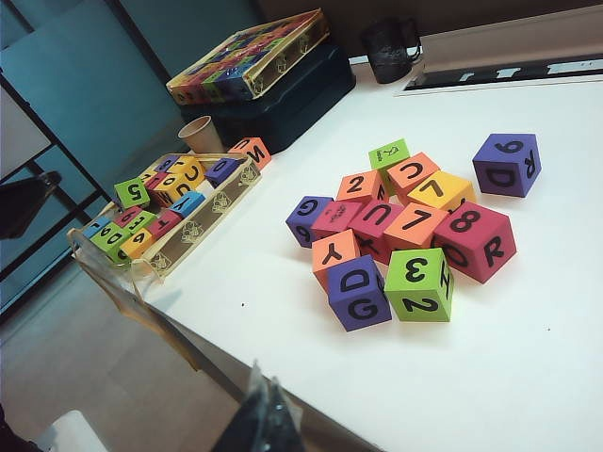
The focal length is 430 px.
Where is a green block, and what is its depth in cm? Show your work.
Pixel: (419, 282)
Opposite edges: (419, 250), (419, 320)
Size in pixels = 320 - 250 = 70 px
Real size ~ 6.8 cm
Distance from the camera = focal length * real size / size in pixels = 430 * 6.8 / 70 = 41.8 cm
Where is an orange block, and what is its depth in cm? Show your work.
Pixel: (334, 250)
Opposite edges: (313, 268), (359, 252)
Size in pixels = sqrt((359 - 313)**2 + (268 - 252)**2) = 49 px
Real size ~ 5.4 cm
Distance from the camera = focal length * real size / size in pixels = 430 * 5.4 / 49 = 47.4 cm
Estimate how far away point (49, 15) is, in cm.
252.3
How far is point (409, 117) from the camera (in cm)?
71.7
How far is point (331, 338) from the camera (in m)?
0.454
